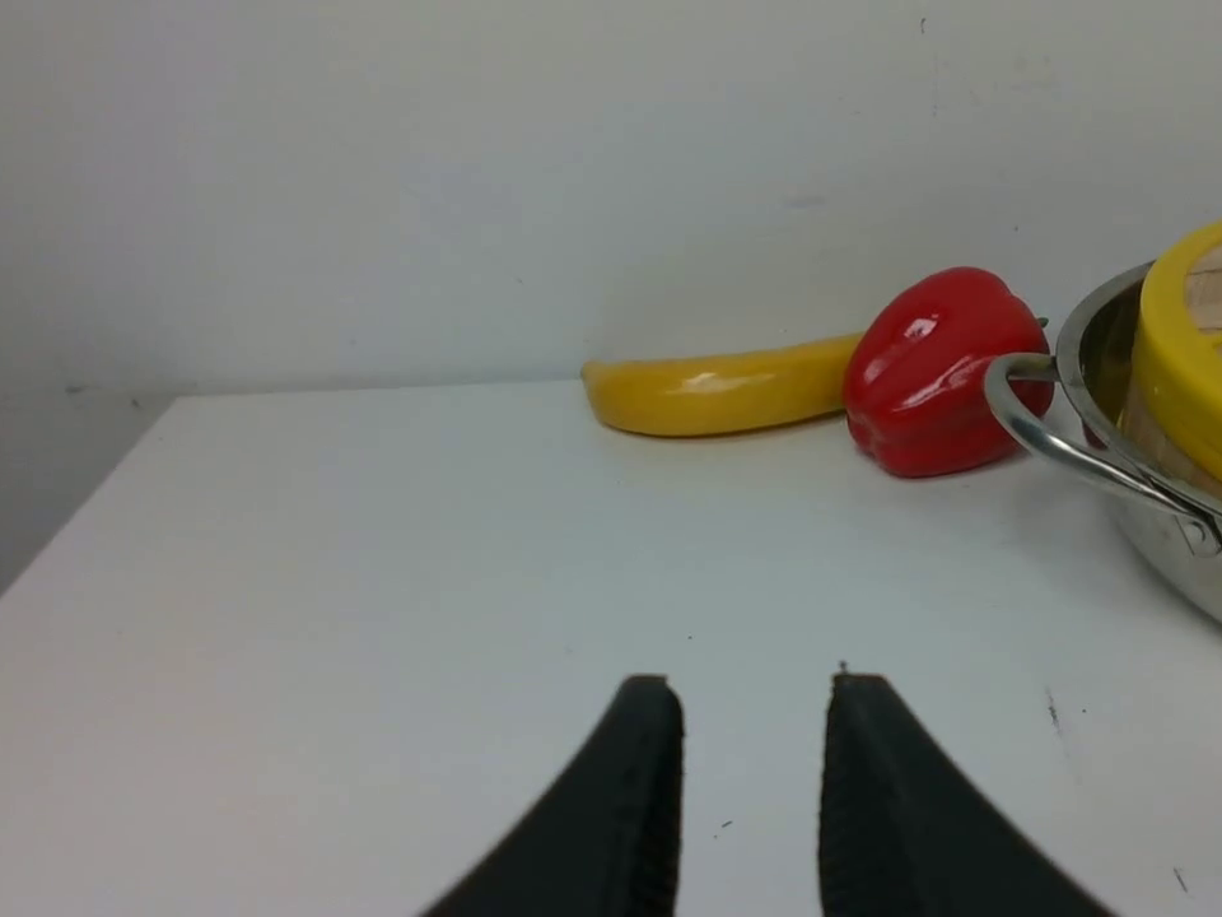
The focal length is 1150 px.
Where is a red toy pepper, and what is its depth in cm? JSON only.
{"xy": [955, 322], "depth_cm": 48.0}
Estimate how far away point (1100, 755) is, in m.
0.360
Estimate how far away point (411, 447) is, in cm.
55.1
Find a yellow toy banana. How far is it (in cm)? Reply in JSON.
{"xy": [728, 392], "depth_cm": 52.5}
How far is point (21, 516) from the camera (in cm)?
65.6
